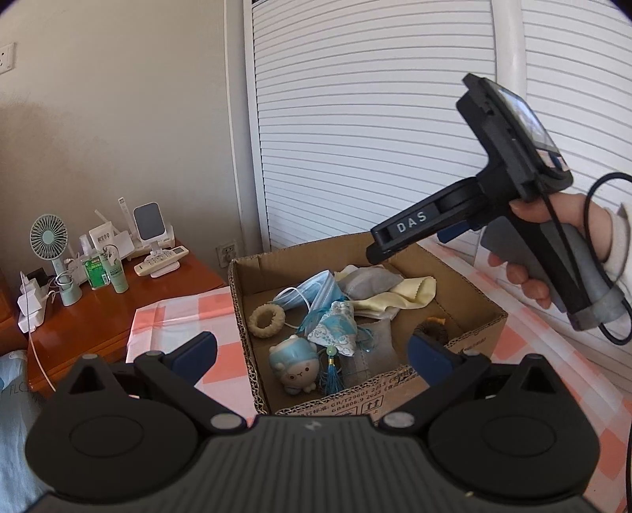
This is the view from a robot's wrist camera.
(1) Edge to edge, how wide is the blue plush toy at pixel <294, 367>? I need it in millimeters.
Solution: 42 mm
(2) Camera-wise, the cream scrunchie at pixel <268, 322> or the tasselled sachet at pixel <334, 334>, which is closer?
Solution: The tasselled sachet
